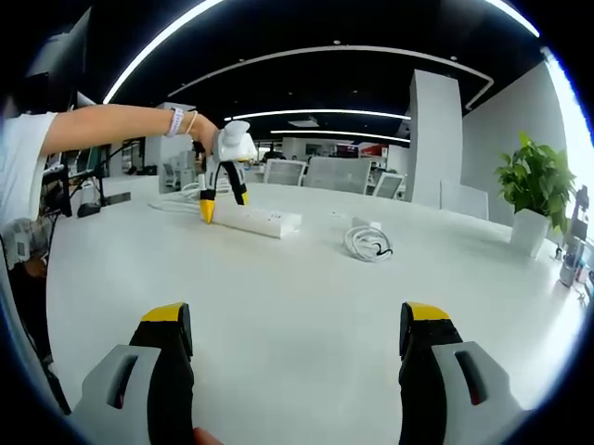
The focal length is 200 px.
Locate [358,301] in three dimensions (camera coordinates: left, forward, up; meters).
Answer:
(-0.064, 0.180, -0.082)

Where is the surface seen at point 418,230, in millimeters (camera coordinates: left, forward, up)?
(-325, 450, -24)

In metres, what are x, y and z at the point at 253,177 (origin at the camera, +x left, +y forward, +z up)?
(0.615, 2.764, 0.639)

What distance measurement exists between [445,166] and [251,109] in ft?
14.414

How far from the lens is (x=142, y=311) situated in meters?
0.122

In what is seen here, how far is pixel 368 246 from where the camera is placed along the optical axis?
319 millimetres

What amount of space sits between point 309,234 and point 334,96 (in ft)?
13.443

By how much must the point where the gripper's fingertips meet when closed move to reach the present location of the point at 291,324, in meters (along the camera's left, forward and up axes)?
(0.015, 0.018, -0.031)

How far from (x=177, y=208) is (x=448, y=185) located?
1.440m

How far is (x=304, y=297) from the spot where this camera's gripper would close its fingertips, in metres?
0.061

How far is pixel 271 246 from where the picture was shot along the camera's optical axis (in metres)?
0.300

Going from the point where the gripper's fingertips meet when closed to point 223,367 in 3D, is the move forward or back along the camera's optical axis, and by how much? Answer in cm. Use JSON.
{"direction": "back", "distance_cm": 3.1}

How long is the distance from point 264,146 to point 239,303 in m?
5.183

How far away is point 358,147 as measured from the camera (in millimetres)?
4354

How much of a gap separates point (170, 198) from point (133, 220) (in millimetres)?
266

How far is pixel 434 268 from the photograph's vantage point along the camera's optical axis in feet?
0.811

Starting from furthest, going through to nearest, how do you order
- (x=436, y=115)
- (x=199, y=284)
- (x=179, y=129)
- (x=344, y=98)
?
(x=344, y=98), (x=436, y=115), (x=179, y=129), (x=199, y=284)

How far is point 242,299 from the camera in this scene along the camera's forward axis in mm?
172

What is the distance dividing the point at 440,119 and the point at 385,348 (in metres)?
2.836

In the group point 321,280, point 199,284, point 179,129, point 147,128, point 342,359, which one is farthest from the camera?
point 179,129

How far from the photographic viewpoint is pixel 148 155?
3.603m

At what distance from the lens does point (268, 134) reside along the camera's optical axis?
4.758m

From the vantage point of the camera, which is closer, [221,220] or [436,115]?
[221,220]

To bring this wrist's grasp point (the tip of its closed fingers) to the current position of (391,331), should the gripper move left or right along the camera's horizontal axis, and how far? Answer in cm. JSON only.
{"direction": "right", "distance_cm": 7.1}

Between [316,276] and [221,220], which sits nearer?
[316,276]

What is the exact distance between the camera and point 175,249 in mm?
251

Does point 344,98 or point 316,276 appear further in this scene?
point 344,98
